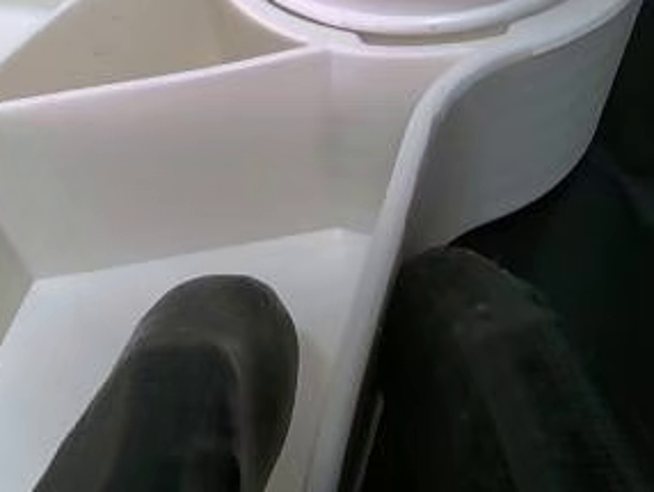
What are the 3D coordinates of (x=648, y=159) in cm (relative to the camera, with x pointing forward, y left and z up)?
(13.0, -4.3, 1.2)

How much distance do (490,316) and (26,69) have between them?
7.9 cm

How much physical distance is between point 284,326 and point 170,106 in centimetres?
3.8

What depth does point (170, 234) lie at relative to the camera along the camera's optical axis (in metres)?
0.132

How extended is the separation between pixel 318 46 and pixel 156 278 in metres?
0.043

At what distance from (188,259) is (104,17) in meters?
0.037

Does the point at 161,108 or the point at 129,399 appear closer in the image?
the point at 129,399

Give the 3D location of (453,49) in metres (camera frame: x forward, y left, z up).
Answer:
(0.107, -0.014, 0.022)

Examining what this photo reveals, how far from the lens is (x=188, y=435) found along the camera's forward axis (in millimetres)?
64

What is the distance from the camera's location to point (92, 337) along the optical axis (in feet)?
0.426

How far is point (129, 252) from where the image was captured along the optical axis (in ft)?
0.442

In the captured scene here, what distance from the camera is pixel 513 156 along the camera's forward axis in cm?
12.1

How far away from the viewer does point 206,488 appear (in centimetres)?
6.1

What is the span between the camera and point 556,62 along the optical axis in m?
0.109

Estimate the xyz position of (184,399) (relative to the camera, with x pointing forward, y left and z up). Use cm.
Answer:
(6.7, 1.0, -1.1)

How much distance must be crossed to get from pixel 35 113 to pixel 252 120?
0.091 feet

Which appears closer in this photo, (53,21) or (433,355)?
(433,355)

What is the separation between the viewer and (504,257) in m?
0.127

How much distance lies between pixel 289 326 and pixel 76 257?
5.8cm

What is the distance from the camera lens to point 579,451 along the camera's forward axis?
6.4cm

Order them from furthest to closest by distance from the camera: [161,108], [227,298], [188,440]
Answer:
[161,108] > [227,298] > [188,440]

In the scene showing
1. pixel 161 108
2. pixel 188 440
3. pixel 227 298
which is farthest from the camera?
pixel 161 108
